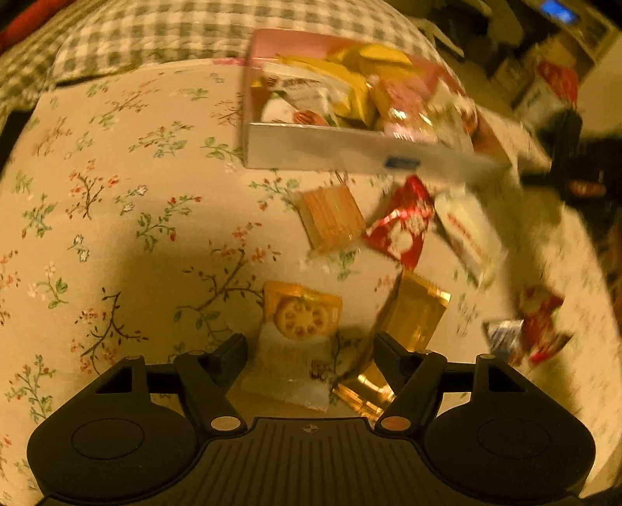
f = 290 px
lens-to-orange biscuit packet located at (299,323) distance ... 6.8 inches
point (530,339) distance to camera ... 7.5 inches
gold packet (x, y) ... (408,323)
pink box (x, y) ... (350,150)
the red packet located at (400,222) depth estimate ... 7.4 inches
